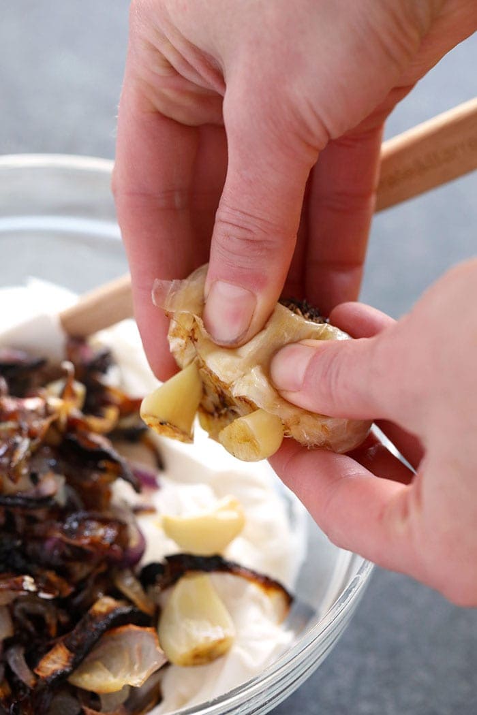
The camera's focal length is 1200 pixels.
the surface at [473, 414] ↔ the charred onion slice at [212, 566] distance: 0.126 m.
sensor-to-charred onion slice at [212, 566] distance: 0.327 m.
distance camera to the caramelized onion at [120, 660]: 0.300 m.
dist the golden brown garlic at [242, 380] to the caramelized onion at [120, 660]: 0.081 m.
the garlic clove at [194, 623] depth value: 0.313 m.
